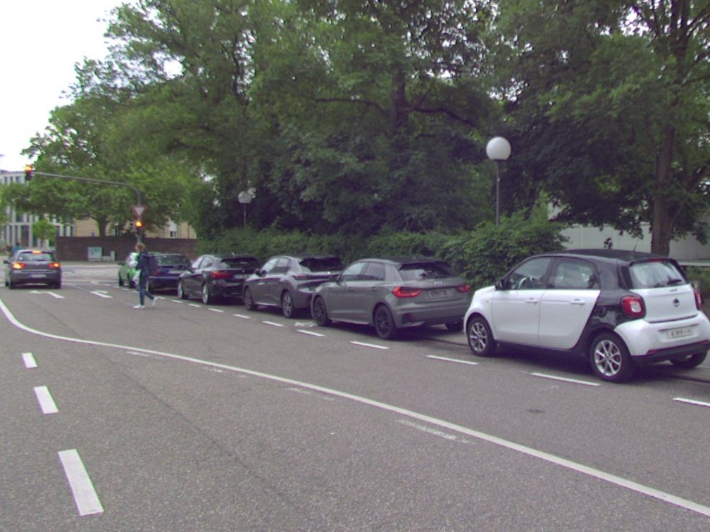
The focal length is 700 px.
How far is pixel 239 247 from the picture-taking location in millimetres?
28513

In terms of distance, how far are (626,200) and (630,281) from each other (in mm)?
11813

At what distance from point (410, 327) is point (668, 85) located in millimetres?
8149

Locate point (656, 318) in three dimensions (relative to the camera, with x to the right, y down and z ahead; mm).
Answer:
(3537, 606, 7937)

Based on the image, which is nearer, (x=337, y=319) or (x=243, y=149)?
(x=337, y=319)

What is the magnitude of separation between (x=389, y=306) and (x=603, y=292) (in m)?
4.46

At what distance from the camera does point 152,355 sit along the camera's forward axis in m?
10.5

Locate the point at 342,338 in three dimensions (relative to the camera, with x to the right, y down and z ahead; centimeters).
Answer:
(-19, 125, 1254)

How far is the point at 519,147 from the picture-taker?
61.3ft

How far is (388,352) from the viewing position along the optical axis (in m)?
10.8

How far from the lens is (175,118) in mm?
30104

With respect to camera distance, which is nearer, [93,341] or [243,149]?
[93,341]

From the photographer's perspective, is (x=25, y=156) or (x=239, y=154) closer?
(x=239, y=154)

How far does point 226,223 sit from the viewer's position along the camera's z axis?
32196 mm

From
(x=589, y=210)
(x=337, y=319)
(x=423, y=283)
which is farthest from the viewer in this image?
(x=589, y=210)

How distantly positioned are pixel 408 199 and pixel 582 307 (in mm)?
13405

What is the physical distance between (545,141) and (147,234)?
6671 centimetres

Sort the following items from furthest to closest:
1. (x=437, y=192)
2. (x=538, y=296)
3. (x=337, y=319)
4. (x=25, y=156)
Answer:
(x=25, y=156), (x=437, y=192), (x=337, y=319), (x=538, y=296)

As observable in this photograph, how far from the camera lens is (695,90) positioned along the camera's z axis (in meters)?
15.2

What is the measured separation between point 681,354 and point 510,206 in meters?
11.1

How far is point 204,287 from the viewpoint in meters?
20.6

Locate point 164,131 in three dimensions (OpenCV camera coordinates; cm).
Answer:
(-779, -544, 2990)

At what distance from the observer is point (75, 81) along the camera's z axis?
1191 inches
